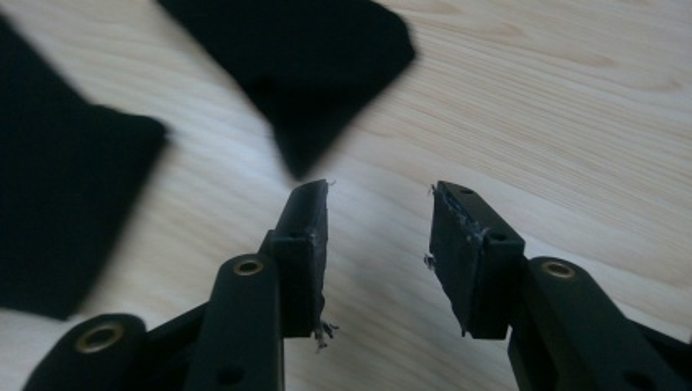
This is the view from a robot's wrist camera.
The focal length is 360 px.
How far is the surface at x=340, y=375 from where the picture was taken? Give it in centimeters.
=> I'd estimate 12 cm.
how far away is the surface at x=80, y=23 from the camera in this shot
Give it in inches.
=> The depth is 7 in.
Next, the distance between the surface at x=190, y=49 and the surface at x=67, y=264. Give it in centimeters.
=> roughly 11 cm
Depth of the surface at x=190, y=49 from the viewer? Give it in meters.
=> I'd say 0.18 m.
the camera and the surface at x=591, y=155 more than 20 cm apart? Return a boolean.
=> false
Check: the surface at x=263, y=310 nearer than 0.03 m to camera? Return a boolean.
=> false
